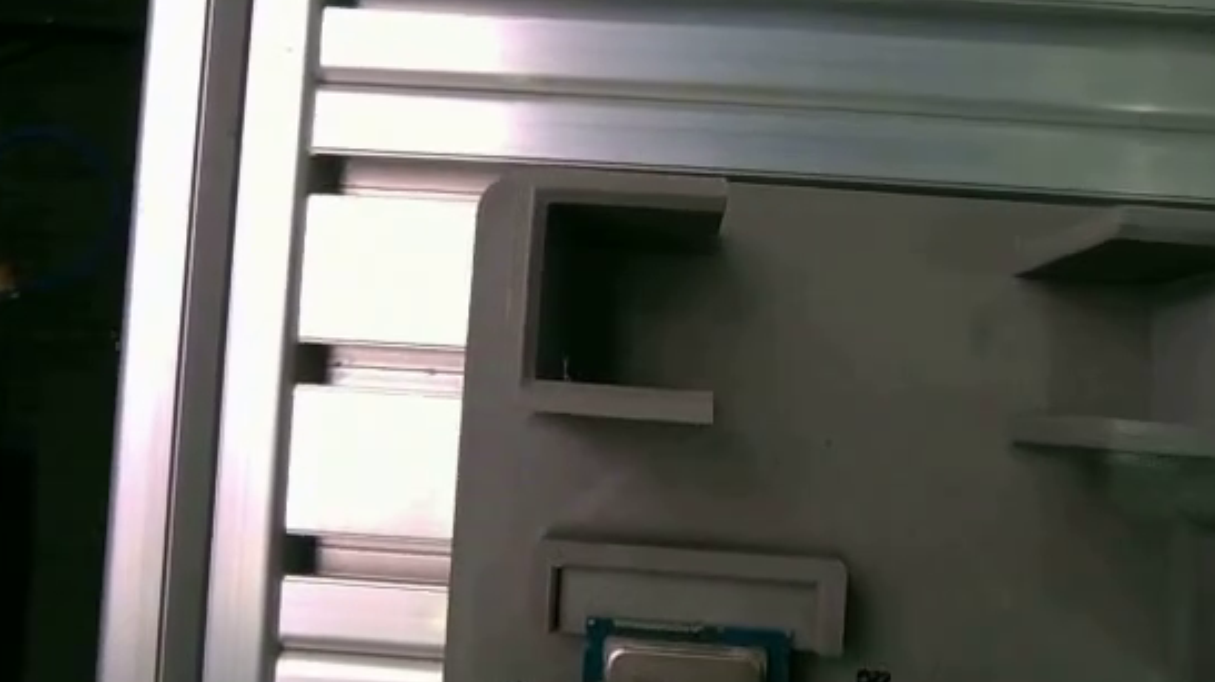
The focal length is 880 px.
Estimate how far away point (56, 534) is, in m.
1.049
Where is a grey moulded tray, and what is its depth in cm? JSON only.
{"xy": [1187, 316], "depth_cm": 16.0}
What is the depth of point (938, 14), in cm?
18.5
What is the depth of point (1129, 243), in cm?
14.1
